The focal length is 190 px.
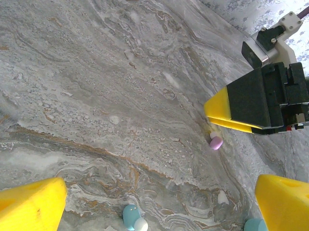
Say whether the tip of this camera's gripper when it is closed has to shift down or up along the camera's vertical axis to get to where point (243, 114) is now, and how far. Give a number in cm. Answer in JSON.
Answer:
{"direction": "up", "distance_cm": 3.7}

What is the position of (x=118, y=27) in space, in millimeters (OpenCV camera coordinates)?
(-52, -121, 257)

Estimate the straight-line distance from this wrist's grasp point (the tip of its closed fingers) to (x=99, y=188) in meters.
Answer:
0.10

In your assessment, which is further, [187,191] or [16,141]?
[187,191]

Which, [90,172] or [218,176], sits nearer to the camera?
[90,172]

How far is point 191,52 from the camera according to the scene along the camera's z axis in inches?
13.19

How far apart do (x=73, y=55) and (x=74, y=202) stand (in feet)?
0.49

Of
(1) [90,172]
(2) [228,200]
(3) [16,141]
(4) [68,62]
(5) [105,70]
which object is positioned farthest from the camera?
(2) [228,200]

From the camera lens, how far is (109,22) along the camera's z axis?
25.1 cm

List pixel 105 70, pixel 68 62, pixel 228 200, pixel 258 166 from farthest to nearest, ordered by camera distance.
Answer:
pixel 258 166, pixel 228 200, pixel 105 70, pixel 68 62

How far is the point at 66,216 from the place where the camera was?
0.15 metres

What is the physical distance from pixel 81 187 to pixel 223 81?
0.997ft

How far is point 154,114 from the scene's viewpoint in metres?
0.24

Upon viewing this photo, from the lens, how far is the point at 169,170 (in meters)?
0.22

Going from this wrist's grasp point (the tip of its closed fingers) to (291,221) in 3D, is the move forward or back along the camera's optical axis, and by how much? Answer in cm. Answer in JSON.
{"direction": "back", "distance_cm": 2.3}

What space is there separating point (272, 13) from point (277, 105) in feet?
1.47

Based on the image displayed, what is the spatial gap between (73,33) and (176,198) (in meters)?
0.22

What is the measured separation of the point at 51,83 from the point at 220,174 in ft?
0.78

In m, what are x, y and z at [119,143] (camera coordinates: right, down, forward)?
(-0.039, 0.029, 0.201)

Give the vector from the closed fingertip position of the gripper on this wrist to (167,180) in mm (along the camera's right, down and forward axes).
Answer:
(11, 40, 124)

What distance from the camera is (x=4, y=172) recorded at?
141mm

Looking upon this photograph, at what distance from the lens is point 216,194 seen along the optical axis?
25.1 cm

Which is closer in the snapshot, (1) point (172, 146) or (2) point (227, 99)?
(2) point (227, 99)

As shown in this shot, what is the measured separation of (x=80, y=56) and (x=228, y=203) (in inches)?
10.48

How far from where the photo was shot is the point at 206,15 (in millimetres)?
419

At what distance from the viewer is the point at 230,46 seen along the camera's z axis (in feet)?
1.42

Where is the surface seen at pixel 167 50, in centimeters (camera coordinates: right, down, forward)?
(1.7, -10.4, 30.0)
